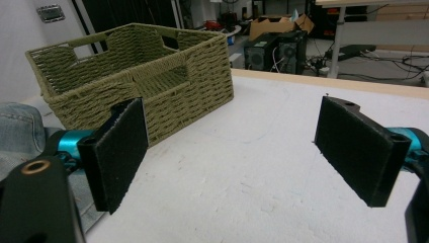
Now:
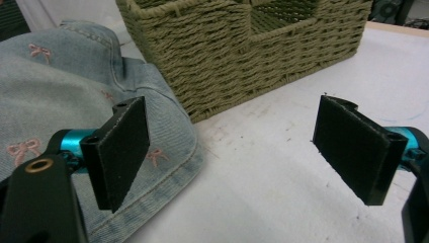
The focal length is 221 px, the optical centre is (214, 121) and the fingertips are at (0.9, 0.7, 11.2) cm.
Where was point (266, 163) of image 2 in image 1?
[162, 189]
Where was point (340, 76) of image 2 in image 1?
[222, 115]
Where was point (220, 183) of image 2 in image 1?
[126, 211]
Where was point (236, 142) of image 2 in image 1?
[142, 178]
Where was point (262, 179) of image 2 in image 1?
[157, 200]
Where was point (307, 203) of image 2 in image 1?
[186, 210]
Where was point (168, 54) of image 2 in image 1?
[76, 123]
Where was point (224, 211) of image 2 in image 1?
[128, 230]
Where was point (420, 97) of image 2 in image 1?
[266, 123]
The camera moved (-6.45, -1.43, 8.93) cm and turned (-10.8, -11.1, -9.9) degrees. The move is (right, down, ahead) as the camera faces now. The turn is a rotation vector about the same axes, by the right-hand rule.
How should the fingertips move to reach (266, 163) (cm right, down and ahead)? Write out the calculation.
In image 1: (162, 189)
Lens distortion: small
Corrected for the turn = (162, 189) rotated by (10.8, 11.1, 9.9) degrees = (200, 139)
Shift in x = 200 − 266 = -66 px
Pixels from centre = 200 − 214 = -14 px
Depth = (focal length × move right − pixels from centre × move ahead) ÷ shift = (221 × (-6.45) − (-14) × 8.93) ÷ (-66) = (-1425.45 − (-125.02)) ÷ (-66) = -1300.43 ÷ (-66) = 19.7 cm
Right of the camera = (x − centre x) × depth ÷ focal length = (266 − 214) × 19.7 ÷ 221 = 4.6 cm
Down from the camera = (y − centre y) × depth ÷ focal length = (163 − 121) × 19.7 ÷ 221 = 3.7 cm
From the fingertips = (right, down, depth) − fingertips = (4.6, 3.7, 19.7) − (0.9, 0.7, 11.2) = (3.7, 3.0, 8.5) cm
Between the fingers? no
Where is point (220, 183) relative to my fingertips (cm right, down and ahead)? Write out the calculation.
In image 1: (126, 211)
Lens distortion: small
Corrected for the turn = (126, 211) rotated by (10.8, 11.1, 9.9) degrees = (166, 151)
Shift in x = 166 − 220 = -54 px
Pixels from centre = 166 − 214 = -48 px
Depth = (focal length × move right − pixels from centre × move ahead) ÷ shift = (221 × (-6.45) − (-48) × 8.93) ÷ (-54) = (-1425.45 − (-428.64)) ÷ (-54) = -996.81 ÷ (-54) = 18.5 cm
Right of the camera = (x − centre x) × depth ÷ focal length = (220 − 214) × 18.5 ÷ 221 = 0.5 cm
Down from the camera = (y − centre y) × depth ÷ focal length = (183 − 121) × 18.5 ÷ 221 = 5.2 cm
From the fingertips = (right, down, depth) − fingertips = (0.5, 5.2, 18.5) − (0.9, 0.7, 11.2) = (-0.4, 4.5, 7.3) cm
Between the fingers? no
